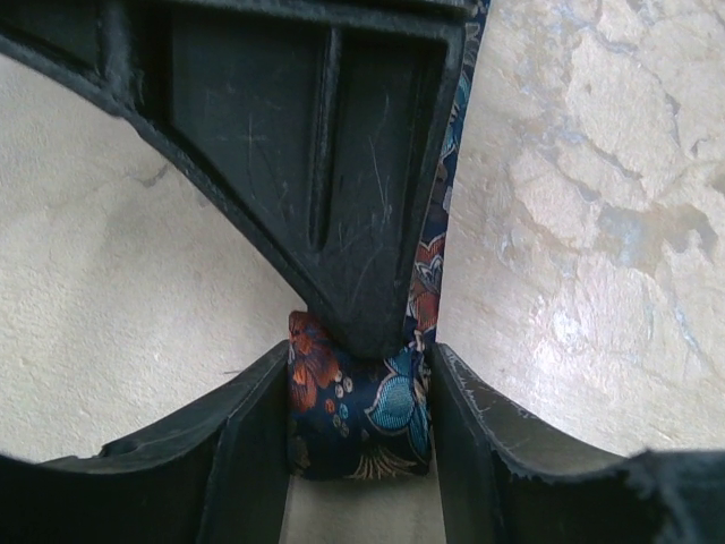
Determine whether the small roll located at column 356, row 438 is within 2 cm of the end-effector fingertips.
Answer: No.
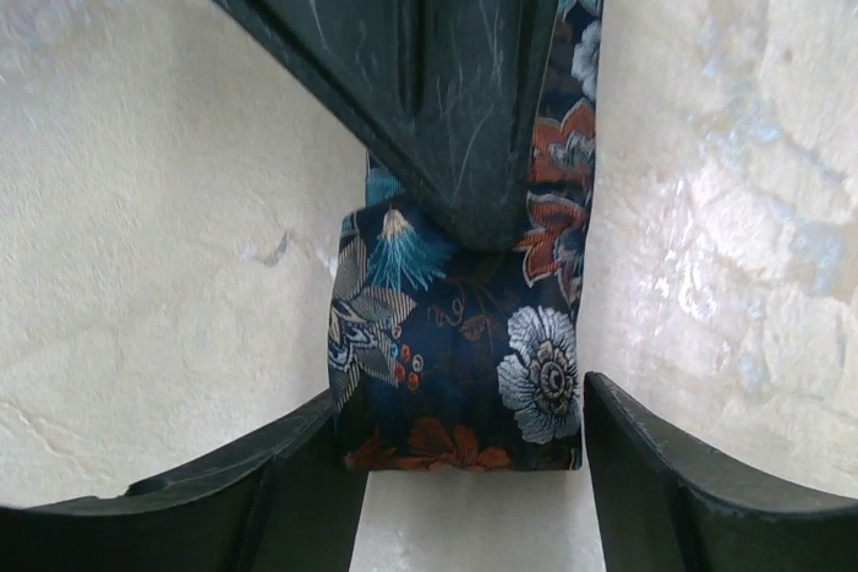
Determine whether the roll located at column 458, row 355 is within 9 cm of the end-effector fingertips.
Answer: Yes.
